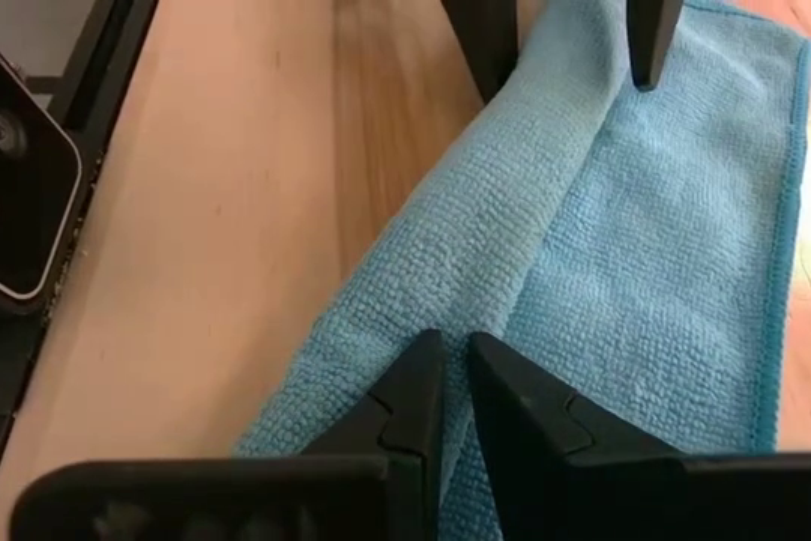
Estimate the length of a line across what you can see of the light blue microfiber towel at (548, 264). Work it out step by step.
True size ≈ 9.6 cm
Opposite edges: (422, 184), (776, 409)
Apparent size = √((776 − 422)² + (409 − 184)²) = 419 px
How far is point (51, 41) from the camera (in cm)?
15.6
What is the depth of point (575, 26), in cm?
15.6
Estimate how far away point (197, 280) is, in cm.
11.8
